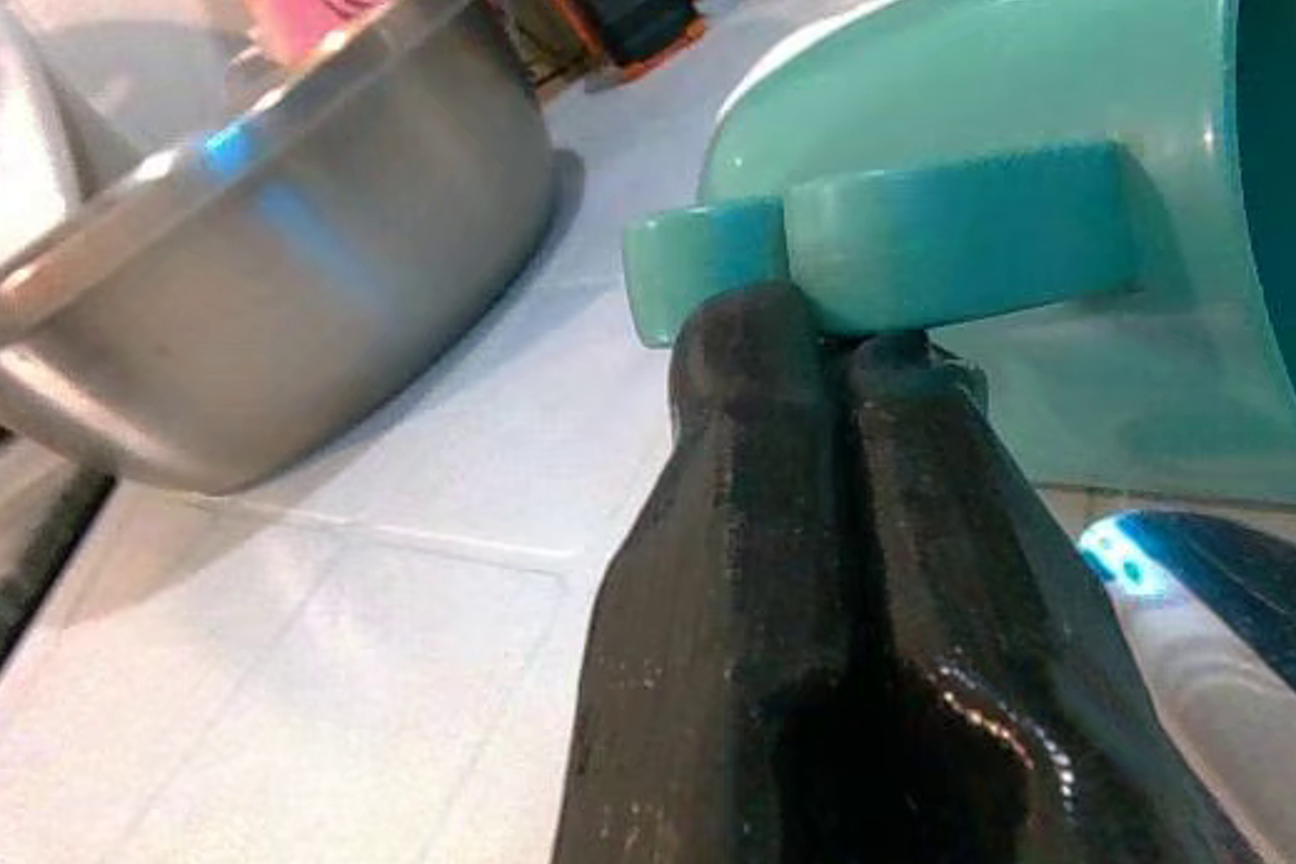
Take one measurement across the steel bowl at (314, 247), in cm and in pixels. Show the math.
Real size ≈ 20.9 cm
Opposite edges: (29, 433), (534, 105)
Size in pixels = √((534 - 29)² + (433 - 105)²) = 602 px
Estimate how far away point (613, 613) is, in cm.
6.5
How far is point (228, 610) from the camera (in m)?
0.316
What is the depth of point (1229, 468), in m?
0.116
